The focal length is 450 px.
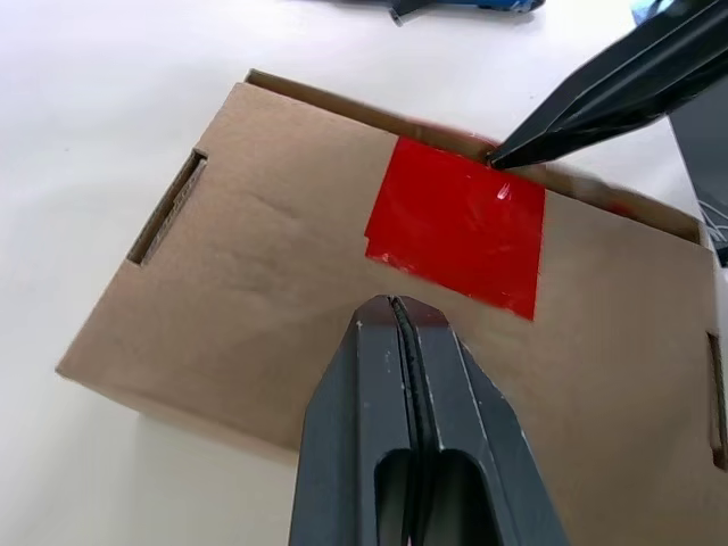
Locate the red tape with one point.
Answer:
(462,222)

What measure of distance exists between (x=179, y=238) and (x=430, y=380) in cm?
6.8

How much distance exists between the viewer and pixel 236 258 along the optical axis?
0.102m

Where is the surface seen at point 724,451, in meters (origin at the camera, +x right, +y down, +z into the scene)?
(0.084, 0.041, 0.103)

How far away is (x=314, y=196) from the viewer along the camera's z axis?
0.112 metres

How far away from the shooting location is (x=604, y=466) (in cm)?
9.6

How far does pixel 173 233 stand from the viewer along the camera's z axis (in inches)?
4.02

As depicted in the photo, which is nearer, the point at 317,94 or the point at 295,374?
the point at 295,374

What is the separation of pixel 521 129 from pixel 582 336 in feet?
0.188

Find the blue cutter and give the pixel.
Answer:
(462, 6)

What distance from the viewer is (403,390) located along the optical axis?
0.063 meters

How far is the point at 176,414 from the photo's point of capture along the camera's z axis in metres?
0.088

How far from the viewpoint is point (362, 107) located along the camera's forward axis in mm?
131

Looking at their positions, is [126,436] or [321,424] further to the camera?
[126,436]

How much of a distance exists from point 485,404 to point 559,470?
0.150ft

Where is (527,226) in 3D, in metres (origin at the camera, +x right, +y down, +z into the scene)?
(0.043, -0.013, 0.117)

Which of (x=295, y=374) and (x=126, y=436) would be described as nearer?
(x=295, y=374)

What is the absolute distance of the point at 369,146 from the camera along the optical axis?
120 mm
